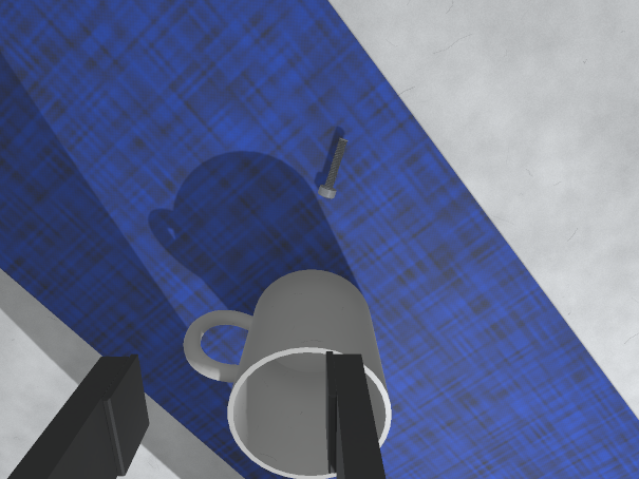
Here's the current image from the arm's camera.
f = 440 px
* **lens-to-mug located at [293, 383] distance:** 323 mm.
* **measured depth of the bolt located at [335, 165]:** 283 mm.
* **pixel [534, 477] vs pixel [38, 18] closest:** Pixel [38, 18].
